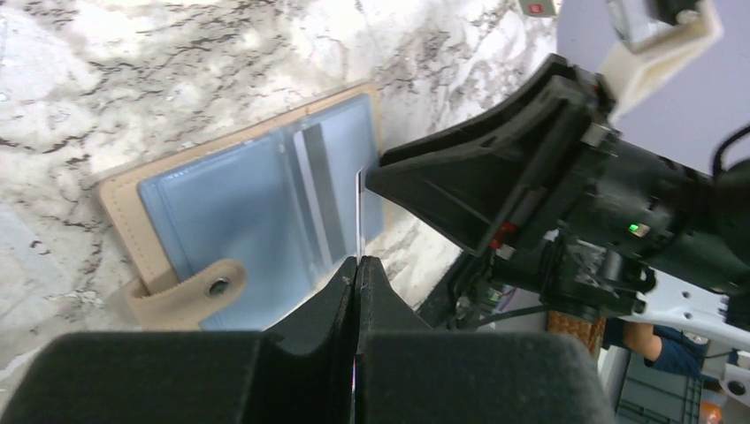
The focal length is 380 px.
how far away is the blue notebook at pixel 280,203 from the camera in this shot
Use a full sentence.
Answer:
The camera is separated from the blue notebook at pixel 280,203 by 19.8 cm.
